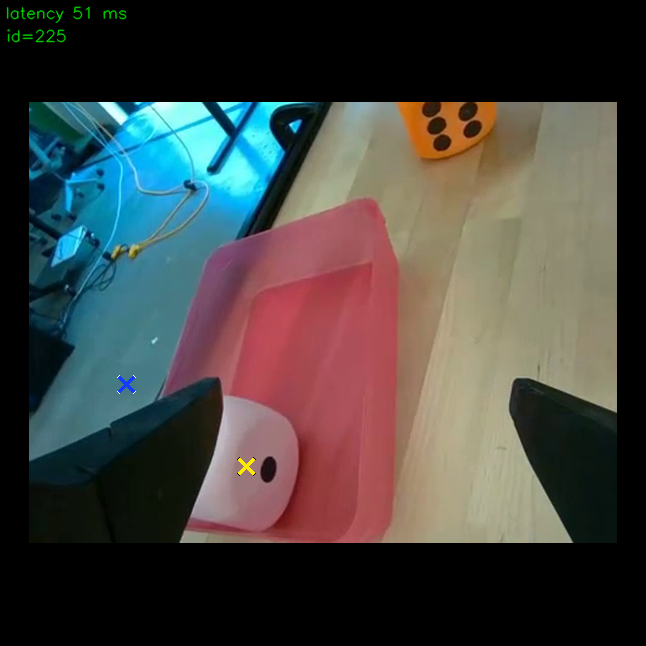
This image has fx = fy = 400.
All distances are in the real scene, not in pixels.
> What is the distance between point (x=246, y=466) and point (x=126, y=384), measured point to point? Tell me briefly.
Estimated: 192.8 cm.
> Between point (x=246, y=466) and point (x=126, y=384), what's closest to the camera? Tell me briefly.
point (x=246, y=466)
